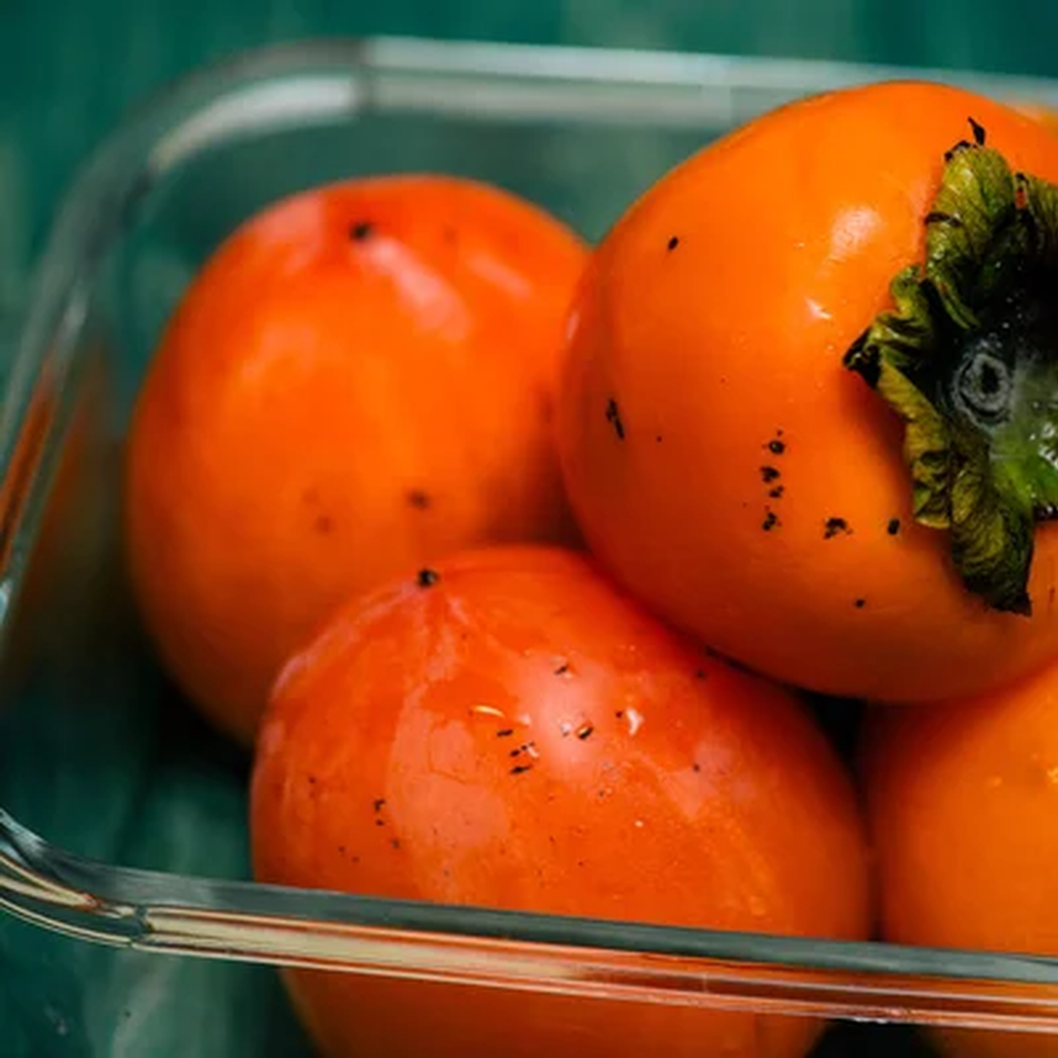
Along the viewing direction, how far away is the green calyx @ <1014, 355>?
(A) 83 millimeters (B) 335 millimeters (C) 167 millimeters
=> B
depth check: the persimmon @ <876, 395> vs the spot at pixel <167, 461>, which is farther
(A) the spot at pixel <167, 461> (B) the persimmon @ <876, 395>
=> A
Which of the spot at pixel <117, 834> and the spot at pixel <805, 160> is the camera farther from?
(A) the spot at pixel <805, 160> (B) the spot at pixel <117, 834>
=> B
depth from camera for the spot at pixel <355, 218>
(A) 181 millimeters (B) 395 millimeters (C) 82 millimeters (D) 38 millimeters
=> B
Distance of the spot at pixel <355, 218> relative to the persimmon @ <876, 395>?
(A) 25 millimeters (B) 13 millimeters (C) 51 millimeters (D) 103 millimeters
=> D
